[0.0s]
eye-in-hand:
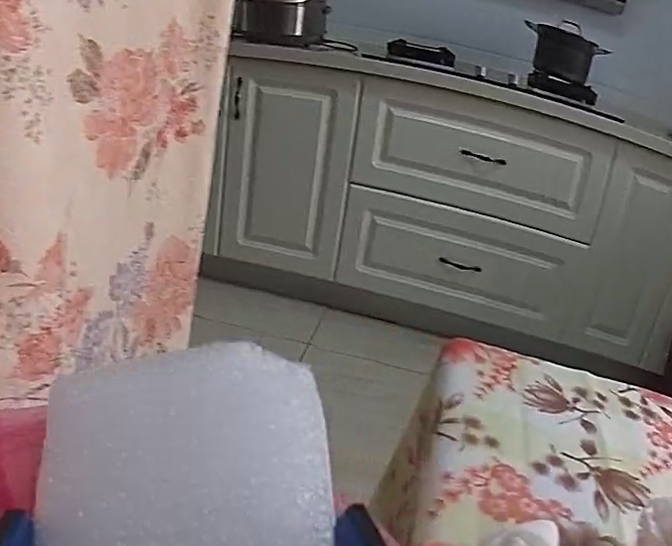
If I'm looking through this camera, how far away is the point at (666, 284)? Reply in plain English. 170cm, roughly.
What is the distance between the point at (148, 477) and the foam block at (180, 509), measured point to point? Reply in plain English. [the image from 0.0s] 1cm or so.
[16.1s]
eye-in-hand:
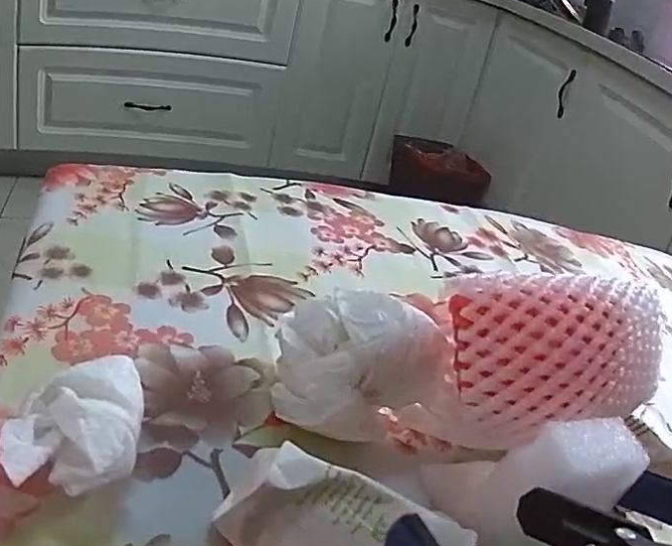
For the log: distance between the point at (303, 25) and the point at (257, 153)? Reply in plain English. Roughly 41cm.
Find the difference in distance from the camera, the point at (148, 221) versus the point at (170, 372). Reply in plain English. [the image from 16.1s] Around 12cm, I think.
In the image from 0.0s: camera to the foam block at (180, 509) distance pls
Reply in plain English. Maybe 10cm.
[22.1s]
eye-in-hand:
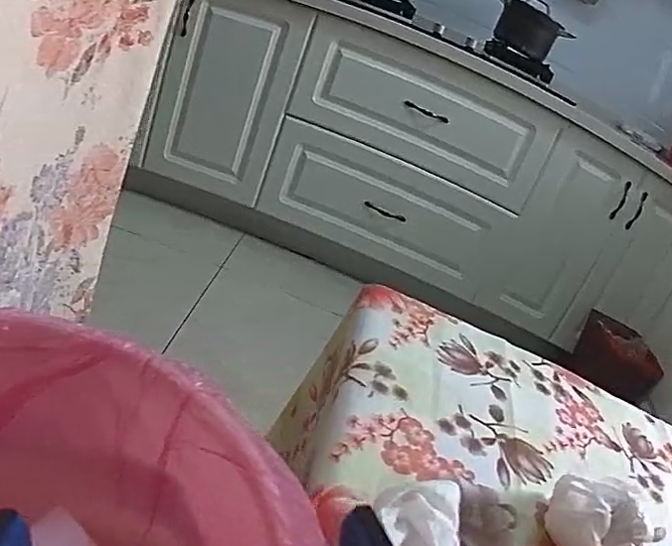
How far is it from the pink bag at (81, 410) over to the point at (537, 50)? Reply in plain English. Roughly 187cm in a straight line.
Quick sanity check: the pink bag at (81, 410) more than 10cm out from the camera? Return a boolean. true
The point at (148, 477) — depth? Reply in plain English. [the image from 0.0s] Approximately 10cm.
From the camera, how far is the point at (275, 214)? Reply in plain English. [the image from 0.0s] Roughly 189cm.
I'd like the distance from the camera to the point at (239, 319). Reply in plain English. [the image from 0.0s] 182cm from the camera.
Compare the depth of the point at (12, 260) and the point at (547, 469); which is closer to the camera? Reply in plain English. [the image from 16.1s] I'd say the point at (547, 469).
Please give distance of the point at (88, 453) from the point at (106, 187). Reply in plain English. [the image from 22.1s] Somewhere around 39cm.
